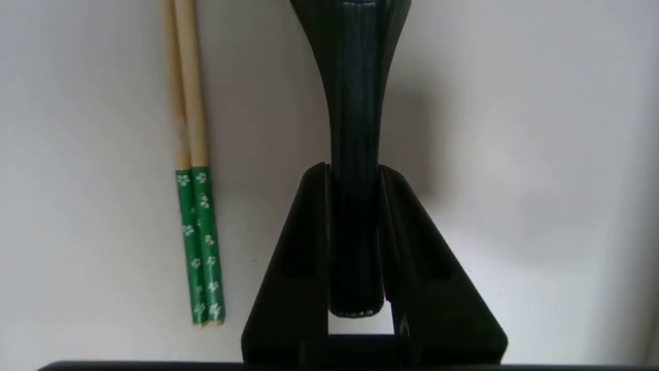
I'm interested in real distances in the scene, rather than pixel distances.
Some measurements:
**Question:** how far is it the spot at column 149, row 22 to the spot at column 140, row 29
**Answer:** 5 mm.

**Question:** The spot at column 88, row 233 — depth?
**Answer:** 158 mm.

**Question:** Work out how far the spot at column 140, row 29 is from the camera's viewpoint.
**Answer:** 143 mm.

